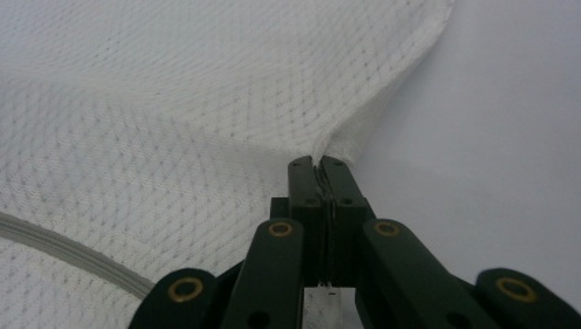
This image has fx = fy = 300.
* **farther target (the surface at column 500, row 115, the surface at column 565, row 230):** surface at column 500, row 115
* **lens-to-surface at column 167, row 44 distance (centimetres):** 17.8
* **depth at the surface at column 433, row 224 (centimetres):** 13.2
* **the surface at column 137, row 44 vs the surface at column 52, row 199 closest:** surface at column 52, row 199
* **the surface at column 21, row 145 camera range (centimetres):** 15.6
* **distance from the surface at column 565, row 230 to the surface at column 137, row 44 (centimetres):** 23.9
